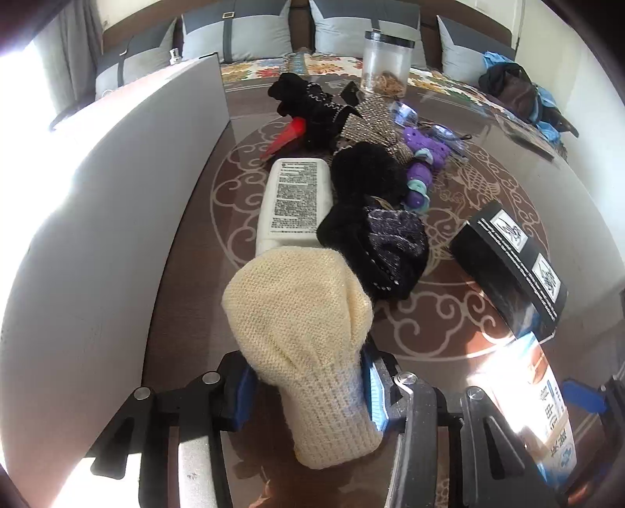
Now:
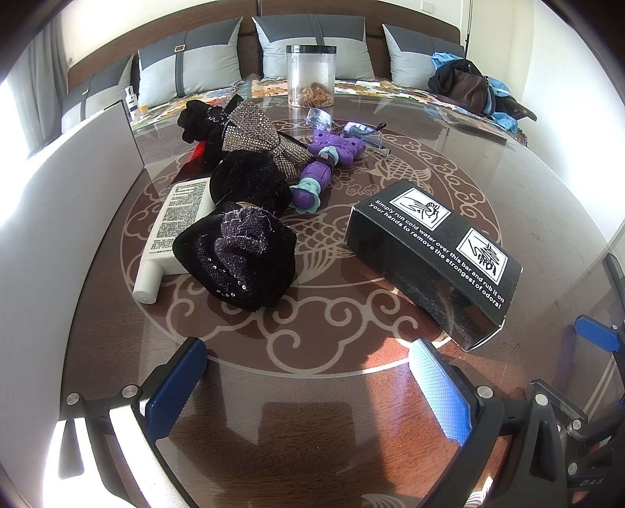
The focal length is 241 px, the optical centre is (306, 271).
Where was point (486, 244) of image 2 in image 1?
[548, 269]
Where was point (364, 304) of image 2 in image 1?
[462, 302]
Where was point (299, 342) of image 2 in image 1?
[418, 330]
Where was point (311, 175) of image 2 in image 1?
[420, 178]
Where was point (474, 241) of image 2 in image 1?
[542, 265]
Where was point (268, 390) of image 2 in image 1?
hidden
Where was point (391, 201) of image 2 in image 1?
[491, 221]
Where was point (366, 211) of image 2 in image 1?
[476, 227]
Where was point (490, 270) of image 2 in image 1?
[550, 290]
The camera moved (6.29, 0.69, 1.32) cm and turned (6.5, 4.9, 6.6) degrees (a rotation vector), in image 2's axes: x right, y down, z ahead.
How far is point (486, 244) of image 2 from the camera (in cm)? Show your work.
Same point in image 1: (548, 269)
Lens distortion: too large to triangulate
Depth ≈ 11.0 cm
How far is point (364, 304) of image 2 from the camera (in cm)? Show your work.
Same point in image 1: (462, 302)
Lens distortion: too large to triangulate
Depth ≈ 12.8 cm
